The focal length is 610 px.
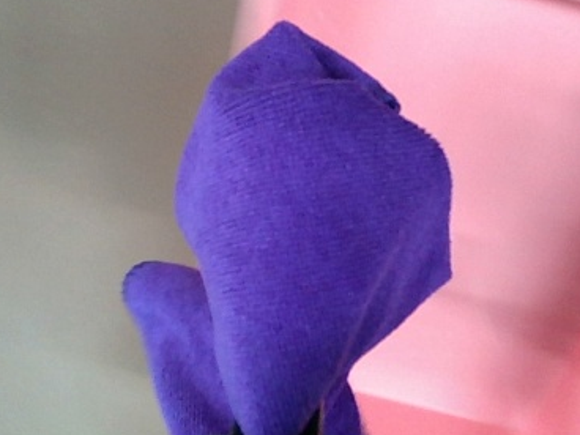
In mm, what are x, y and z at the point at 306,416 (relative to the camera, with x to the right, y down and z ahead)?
(4, 41, 127)

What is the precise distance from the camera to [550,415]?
1.326ft

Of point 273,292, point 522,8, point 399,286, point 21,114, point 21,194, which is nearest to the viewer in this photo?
point 273,292

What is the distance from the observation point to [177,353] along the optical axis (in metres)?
0.173

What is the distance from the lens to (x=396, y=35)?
0.304m

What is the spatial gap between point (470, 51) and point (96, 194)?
0.782 ft

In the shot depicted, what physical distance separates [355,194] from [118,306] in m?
0.326

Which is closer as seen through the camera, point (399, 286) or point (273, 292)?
point (273, 292)

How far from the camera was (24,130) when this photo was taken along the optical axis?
0.370 metres

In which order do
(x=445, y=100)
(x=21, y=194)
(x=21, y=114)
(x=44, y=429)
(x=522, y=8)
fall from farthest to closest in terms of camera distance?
(x=44, y=429) > (x=21, y=194) > (x=21, y=114) > (x=445, y=100) > (x=522, y=8)

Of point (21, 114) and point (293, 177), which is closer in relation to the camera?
point (293, 177)

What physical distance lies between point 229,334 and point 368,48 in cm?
22.0

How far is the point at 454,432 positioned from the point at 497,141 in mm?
222

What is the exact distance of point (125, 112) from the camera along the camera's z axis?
35.4 cm

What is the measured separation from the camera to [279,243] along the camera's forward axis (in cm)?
13.8

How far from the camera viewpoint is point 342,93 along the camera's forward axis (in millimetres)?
153

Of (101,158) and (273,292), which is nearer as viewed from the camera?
(273,292)

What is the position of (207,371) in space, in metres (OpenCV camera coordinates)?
(-0.022, 0.042, 0.170)

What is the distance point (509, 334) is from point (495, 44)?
195 mm

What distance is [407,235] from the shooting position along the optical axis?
0.147 meters

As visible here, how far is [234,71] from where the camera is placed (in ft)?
0.516

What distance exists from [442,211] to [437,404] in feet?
1.064

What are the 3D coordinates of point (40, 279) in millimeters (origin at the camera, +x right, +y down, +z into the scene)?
(-171, 42, 431)
